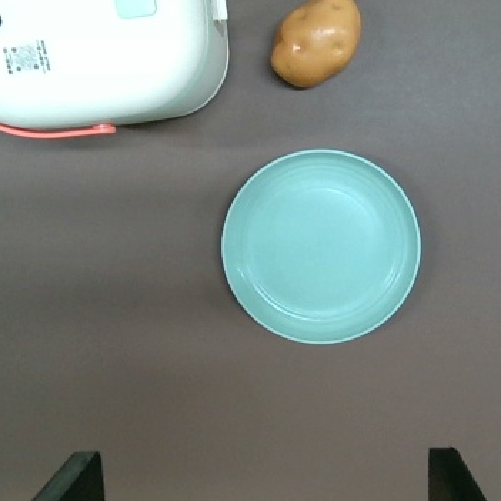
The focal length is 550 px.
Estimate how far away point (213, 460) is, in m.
0.619
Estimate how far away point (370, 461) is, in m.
0.617
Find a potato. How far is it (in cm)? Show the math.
Location: (317, 39)
Edge pixels: (274, 68), (359, 12)
Apparent span = sqrt((359 - 274)**2 + (68 - 12)**2) = 102 px
True span ~ 8.9 cm
Distance = focal length * true span / apparent span = 550 * 8.9 / 102 = 48.0 cm
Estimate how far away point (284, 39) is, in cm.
48.4
